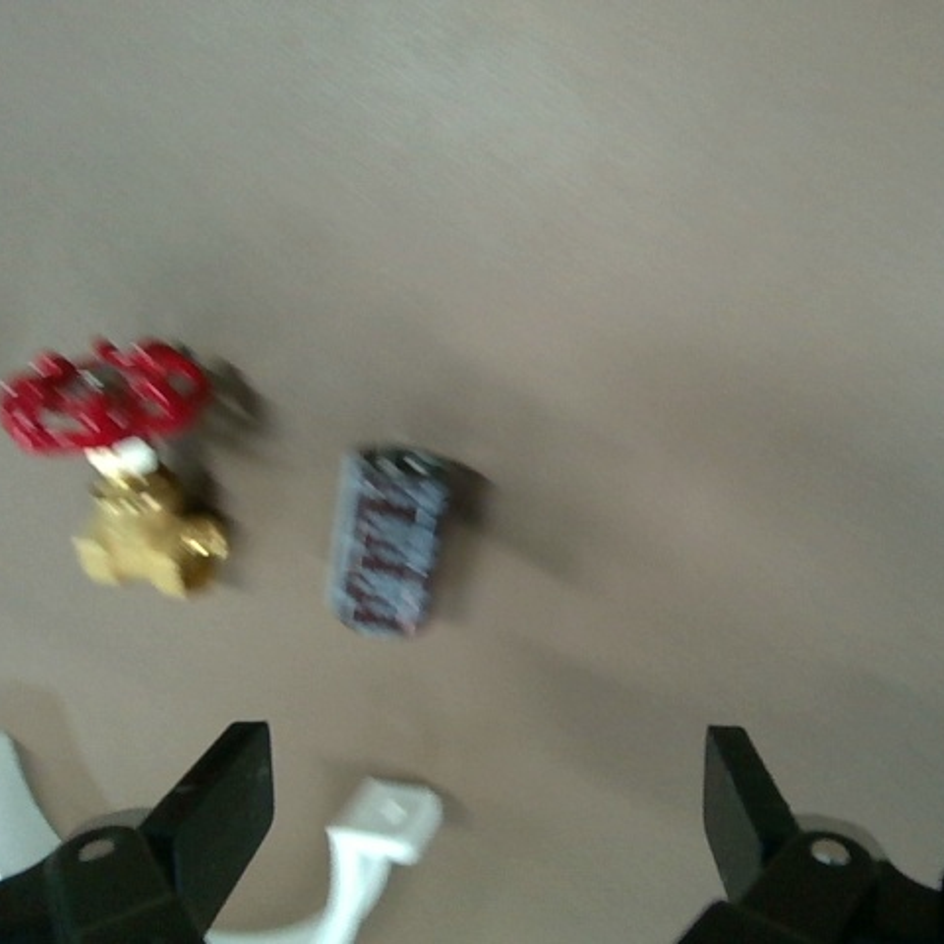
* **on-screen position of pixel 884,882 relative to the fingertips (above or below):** below
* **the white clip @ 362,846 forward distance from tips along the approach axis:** 63 mm
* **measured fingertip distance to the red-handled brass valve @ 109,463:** 137 mm
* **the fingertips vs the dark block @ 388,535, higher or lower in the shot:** lower
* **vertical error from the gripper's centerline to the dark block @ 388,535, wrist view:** 44 mm up
